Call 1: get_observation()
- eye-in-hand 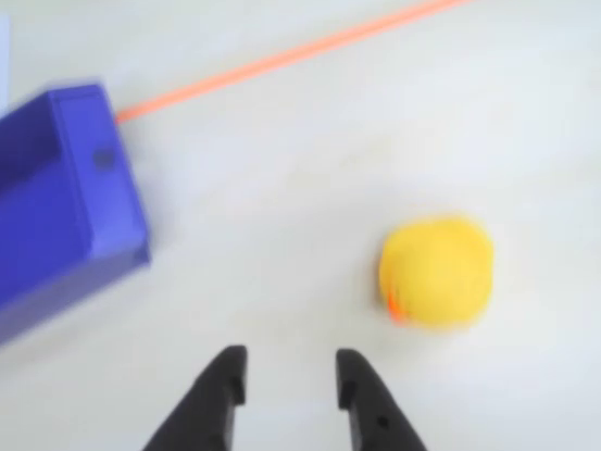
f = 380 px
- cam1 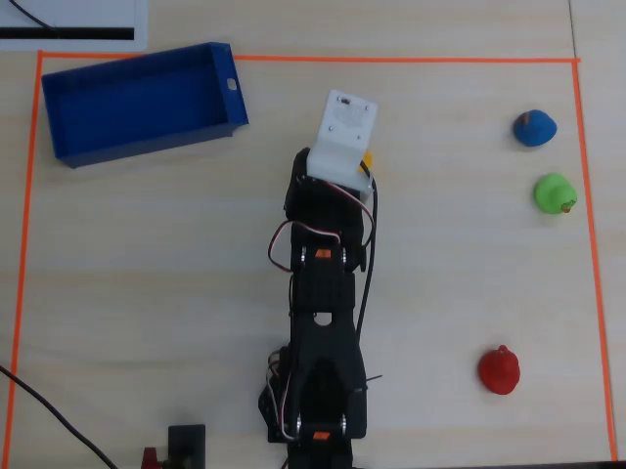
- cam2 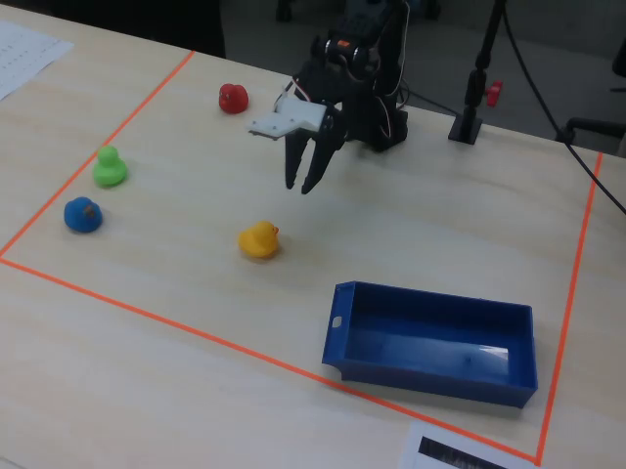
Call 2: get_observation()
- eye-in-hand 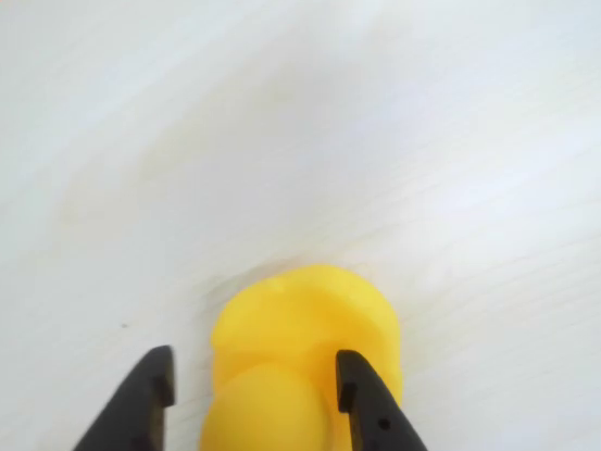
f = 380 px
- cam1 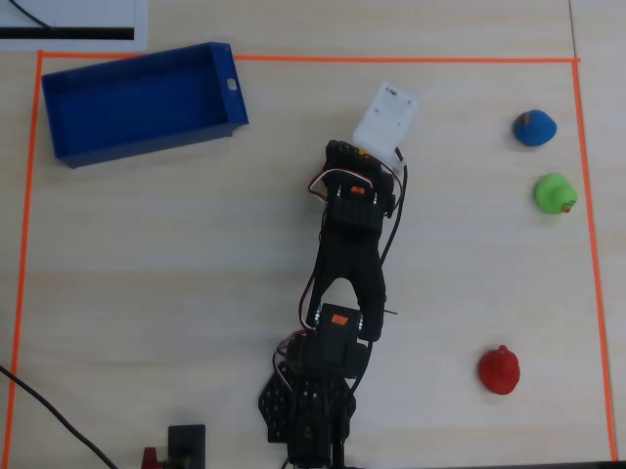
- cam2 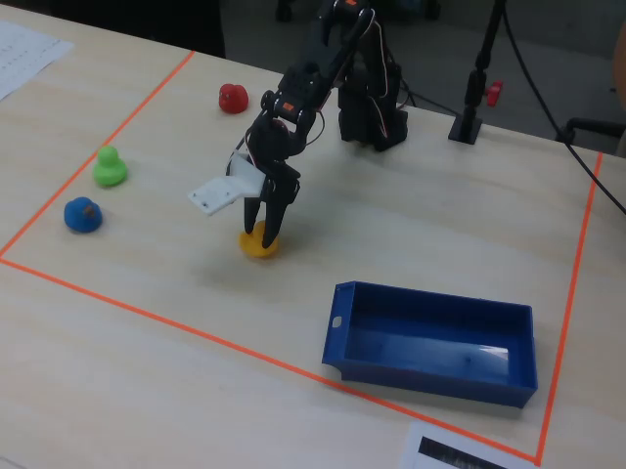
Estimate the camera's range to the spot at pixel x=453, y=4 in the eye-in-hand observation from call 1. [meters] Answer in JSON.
{"estimate_m": 0.227}

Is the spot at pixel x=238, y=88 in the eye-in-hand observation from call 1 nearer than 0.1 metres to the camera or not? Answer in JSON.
{"estimate": false}

